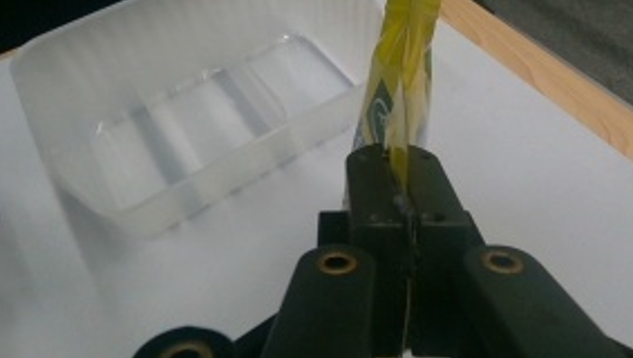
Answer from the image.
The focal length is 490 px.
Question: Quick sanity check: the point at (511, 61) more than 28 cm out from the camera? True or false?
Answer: true

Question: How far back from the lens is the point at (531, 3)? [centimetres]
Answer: That's 143.3 cm.

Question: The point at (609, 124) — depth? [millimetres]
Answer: Looks like 394 mm.

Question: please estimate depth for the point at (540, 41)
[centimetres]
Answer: It's 133.3 cm away.

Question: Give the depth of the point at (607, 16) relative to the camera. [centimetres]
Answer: About 136.8 cm from the camera.

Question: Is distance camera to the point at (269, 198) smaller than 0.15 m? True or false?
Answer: false

